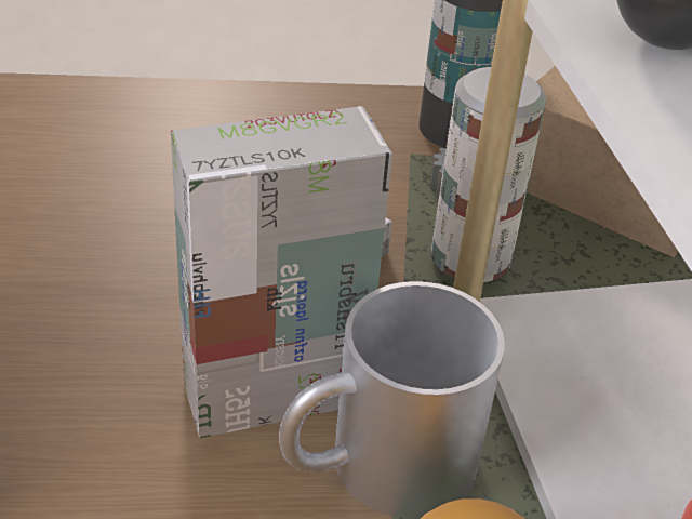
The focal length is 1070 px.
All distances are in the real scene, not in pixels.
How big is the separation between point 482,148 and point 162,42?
177.7 centimetres

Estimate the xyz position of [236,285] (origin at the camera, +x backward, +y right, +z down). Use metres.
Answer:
(-0.514, -0.053, 0.013)

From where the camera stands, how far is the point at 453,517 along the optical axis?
0.473 meters

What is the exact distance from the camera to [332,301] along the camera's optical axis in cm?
54.2

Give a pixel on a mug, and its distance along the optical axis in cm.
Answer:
(398, 424), 50.3 cm

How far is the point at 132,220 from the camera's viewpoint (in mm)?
718

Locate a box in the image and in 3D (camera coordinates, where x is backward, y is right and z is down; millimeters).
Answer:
(274,256), at (-510, -34, -1)

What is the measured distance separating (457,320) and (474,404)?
0.197ft

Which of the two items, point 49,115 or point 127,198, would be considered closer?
point 127,198

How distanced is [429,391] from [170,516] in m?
0.154

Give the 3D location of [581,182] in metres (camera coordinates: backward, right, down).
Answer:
(-0.735, 0.162, -0.053)

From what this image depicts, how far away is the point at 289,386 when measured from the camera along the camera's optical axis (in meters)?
0.574

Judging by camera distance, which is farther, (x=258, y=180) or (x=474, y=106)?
(x=474, y=106)

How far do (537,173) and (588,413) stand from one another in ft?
0.705

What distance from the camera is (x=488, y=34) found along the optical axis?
0.742 m

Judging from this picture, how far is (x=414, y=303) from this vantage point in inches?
21.67

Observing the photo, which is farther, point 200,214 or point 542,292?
point 542,292

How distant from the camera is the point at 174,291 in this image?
0.667 m

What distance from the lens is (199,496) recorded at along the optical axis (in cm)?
55.0
